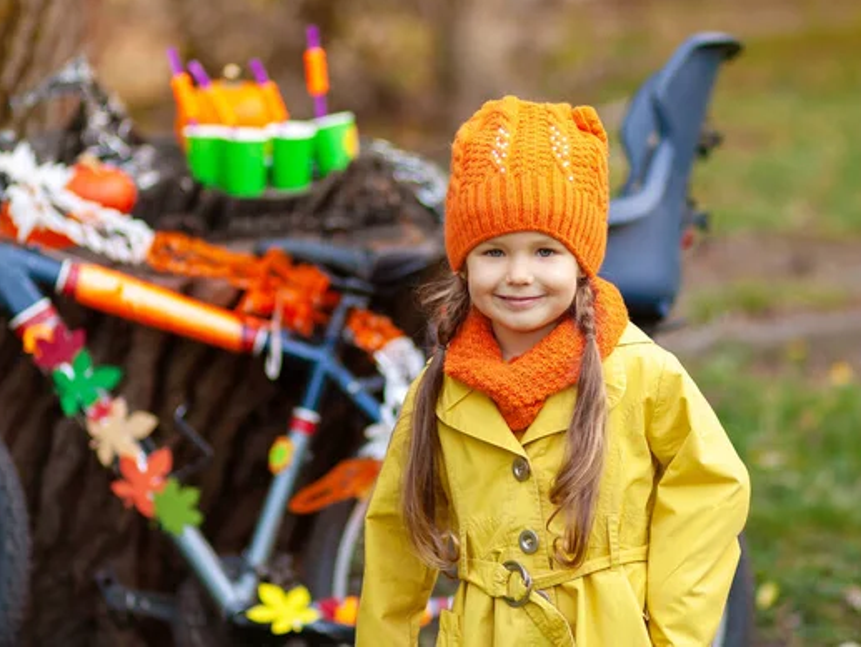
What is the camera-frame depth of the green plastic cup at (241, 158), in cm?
348.0
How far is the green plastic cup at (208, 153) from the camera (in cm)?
352.0
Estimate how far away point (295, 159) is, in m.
3.55
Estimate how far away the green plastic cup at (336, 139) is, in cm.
360.7
